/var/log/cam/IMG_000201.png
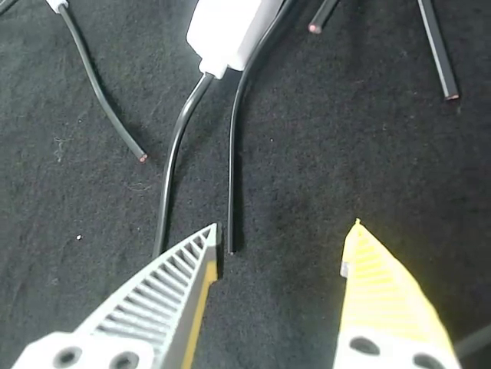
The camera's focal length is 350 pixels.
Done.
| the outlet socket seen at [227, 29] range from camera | 144 mm. |
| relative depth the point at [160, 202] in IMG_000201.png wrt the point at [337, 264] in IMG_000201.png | 30 mm. |
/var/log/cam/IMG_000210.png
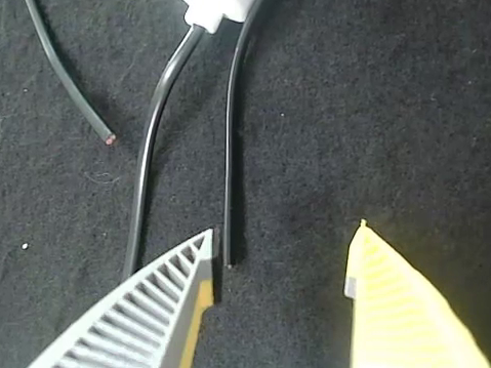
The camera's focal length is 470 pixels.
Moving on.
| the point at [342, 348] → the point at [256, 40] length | 100 mm. |
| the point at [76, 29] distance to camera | 183 mm. |
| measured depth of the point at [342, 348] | 135 mm. |
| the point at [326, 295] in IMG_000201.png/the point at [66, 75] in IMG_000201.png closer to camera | The point at [326, 295] in IMG_000201.png. |
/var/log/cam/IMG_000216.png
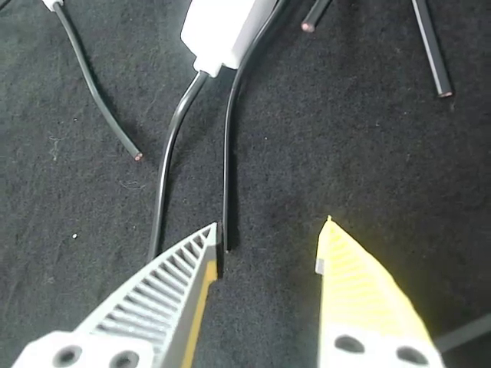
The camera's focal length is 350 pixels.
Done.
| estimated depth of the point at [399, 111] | 133 mm. |
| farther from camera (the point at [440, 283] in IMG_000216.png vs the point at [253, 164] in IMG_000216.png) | The point at [253, 164] in IMG_000216.png. |
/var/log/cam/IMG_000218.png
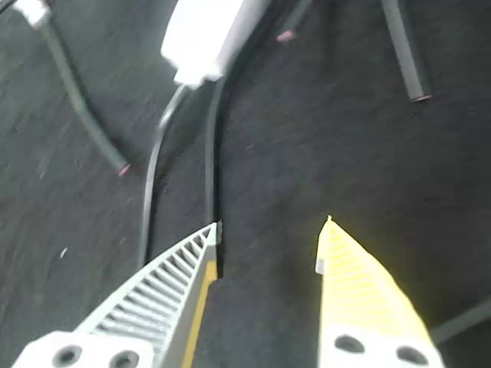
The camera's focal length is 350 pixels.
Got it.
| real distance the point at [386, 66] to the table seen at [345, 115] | 24 mm. |
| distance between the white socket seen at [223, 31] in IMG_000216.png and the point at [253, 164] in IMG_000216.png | 56 mm. |
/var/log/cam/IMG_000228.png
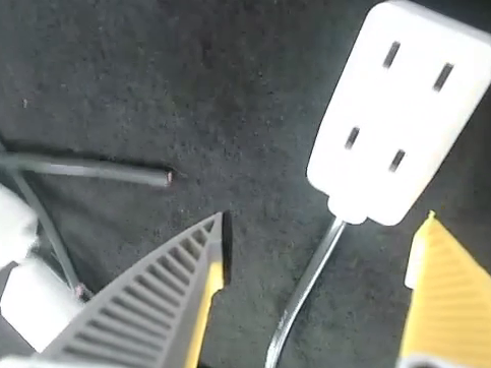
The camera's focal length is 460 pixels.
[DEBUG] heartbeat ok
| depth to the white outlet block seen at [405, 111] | 117 mm. |
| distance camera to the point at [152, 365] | 81 mm. |
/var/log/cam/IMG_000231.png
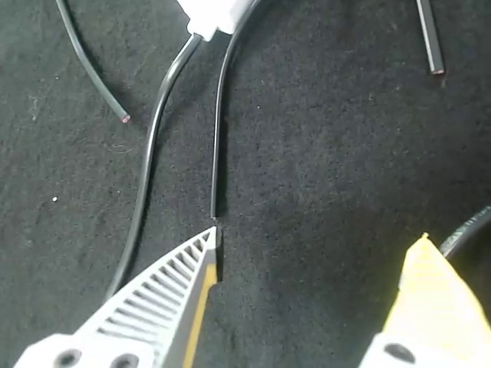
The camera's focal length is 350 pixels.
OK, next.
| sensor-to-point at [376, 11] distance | 139 mm. |
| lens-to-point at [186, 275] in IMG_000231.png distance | 102 mm. |
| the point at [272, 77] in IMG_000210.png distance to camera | 152 mm. |
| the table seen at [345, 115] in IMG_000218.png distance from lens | 140 mm. |
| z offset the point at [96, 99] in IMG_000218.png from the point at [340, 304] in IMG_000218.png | 99 mm. |
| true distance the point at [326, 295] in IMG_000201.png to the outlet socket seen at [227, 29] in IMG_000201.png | 112 mm. |
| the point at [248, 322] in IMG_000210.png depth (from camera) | 145 mm. |
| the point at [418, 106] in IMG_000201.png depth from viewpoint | 132 mm. |
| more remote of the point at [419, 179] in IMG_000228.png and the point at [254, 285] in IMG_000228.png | The point at [254, 285] in IMG_000228.png. |
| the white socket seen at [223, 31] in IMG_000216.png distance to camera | 143 mm. |
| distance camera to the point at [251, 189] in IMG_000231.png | 147 mm. |
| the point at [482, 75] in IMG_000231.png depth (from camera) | 127 mm. |
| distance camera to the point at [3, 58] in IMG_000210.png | 195 mm. |
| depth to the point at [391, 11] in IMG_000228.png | 110 mm. |
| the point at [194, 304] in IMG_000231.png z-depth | 96 mm. |
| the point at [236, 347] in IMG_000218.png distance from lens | 142 mm. |
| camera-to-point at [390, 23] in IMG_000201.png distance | 140 mm. |
